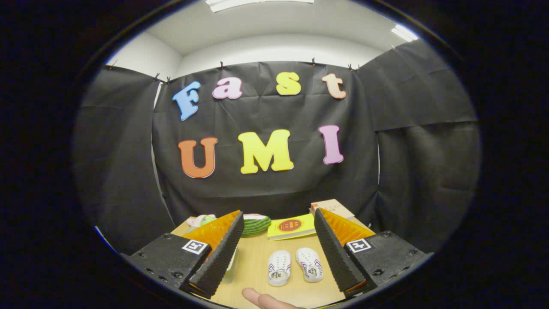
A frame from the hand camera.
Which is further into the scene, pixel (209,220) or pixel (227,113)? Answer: pixel (227,113)
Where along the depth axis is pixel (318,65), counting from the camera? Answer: 99.2 centimeters
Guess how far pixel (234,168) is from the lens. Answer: 93.7 centimeters
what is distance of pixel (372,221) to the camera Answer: 97.2 centimeters
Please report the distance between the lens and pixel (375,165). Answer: 95.3 centimeters
